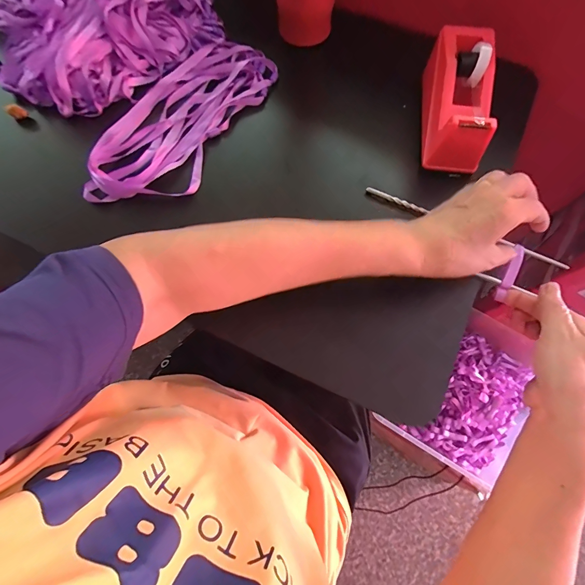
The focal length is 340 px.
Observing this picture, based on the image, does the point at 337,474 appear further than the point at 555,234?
No

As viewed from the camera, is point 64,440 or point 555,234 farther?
point 555,234

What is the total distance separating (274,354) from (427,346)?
0.151m

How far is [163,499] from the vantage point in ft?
0.767

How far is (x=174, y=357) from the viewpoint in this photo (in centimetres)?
58.4

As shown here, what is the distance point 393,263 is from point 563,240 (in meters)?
0.460

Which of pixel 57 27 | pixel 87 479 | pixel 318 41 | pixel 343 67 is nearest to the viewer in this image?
pixel 87 479

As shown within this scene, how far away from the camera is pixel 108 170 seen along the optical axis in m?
0.396

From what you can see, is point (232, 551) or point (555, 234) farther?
point (555, 234)

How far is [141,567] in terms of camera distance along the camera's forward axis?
0.188 metres

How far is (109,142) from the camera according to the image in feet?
1.308

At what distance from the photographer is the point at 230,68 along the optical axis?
440mm

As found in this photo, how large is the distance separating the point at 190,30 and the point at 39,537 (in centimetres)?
54.3

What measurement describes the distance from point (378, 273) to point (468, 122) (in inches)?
7.37

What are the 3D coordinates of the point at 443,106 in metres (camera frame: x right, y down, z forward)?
(0.164, -0.202, 0.365)

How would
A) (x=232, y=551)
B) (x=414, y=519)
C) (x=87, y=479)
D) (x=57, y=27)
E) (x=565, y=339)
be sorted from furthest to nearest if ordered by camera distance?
(x=414, y=519)
(x=57, y=27)
(x=565, y=339)
(x=232, y=551)
(x=87, y=479)

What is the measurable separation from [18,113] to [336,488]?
0.636 m

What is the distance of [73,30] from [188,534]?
0.549 m

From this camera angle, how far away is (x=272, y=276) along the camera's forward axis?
27.4 centimetres

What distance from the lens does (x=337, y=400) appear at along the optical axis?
20.22 inches

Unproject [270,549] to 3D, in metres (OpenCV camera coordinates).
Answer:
(-0.016, 0.181, 0.237)

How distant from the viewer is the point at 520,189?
307mm

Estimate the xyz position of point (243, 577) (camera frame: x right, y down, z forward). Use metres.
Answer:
(-0.032, 0.184, 0.217)
